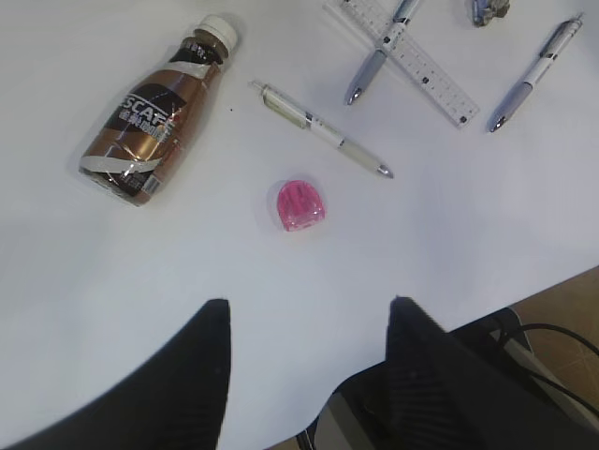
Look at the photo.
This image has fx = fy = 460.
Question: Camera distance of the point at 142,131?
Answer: 34.3 centimeters

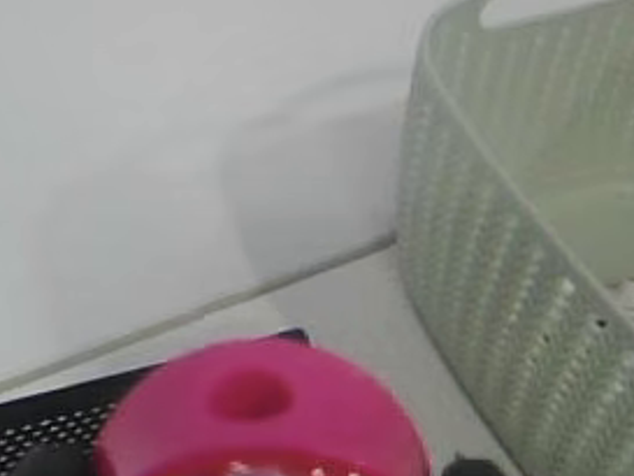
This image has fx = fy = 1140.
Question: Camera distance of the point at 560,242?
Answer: 27.1 centimeters

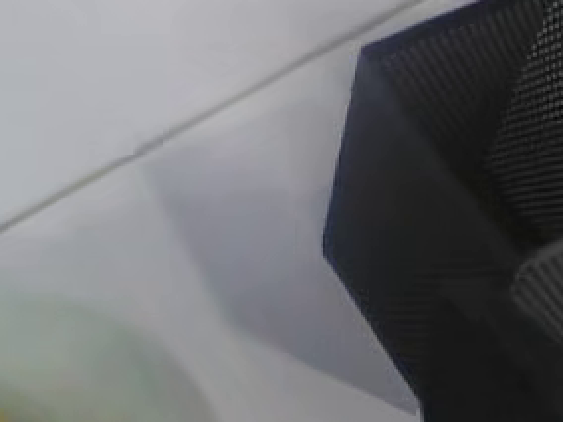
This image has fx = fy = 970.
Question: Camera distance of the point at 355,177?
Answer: 30.4 centimeters

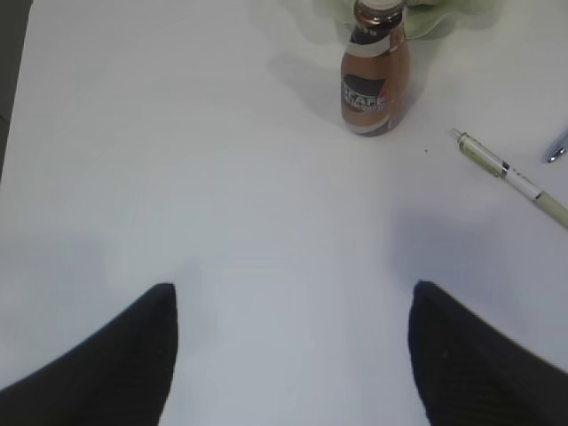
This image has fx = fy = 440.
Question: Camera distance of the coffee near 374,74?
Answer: 35.0 centimeters

